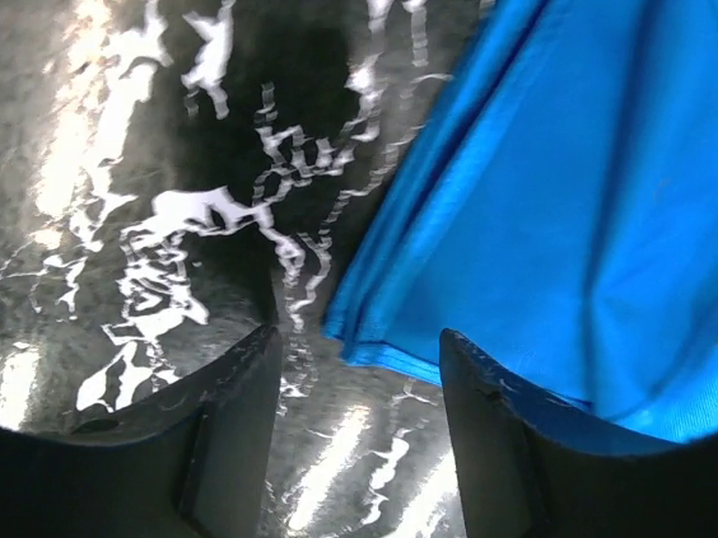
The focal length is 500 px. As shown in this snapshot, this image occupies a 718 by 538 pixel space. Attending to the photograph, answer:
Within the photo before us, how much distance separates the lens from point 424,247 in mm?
150

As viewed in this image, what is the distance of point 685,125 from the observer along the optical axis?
15.2 cm

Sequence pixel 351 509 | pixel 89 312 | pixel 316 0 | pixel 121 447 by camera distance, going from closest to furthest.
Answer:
pixel 121 447, pixel 316 0, pixel 89 312, pixel 351 509

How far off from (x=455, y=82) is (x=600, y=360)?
127 mm

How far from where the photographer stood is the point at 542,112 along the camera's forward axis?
5.48 inches

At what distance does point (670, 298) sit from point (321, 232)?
13.8 centimetres

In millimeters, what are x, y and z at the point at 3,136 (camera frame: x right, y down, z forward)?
(-81, -30, 114)

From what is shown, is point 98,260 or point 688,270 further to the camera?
point 688,270

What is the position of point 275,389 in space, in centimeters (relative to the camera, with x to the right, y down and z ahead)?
(-2.4, 3.5, 14.4)

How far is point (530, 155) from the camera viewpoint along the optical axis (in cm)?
14.5

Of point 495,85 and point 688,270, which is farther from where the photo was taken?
point 688,270

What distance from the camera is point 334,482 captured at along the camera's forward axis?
200 mm

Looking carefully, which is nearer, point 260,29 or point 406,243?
point 260,29

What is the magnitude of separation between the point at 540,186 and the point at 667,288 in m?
0.076

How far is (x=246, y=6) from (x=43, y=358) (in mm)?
111

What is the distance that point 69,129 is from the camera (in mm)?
116

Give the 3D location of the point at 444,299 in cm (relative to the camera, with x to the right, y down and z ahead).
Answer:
(2.8, 1.0, 16.3)

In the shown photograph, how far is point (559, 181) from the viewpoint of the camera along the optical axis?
0.495 feet

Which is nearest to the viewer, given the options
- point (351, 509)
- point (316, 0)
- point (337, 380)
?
point (316, 0)

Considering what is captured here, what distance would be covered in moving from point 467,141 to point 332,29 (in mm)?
47

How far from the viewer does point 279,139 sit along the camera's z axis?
12.8cm

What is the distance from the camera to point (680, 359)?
0.201 metres

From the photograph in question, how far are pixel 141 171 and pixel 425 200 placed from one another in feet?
0.249
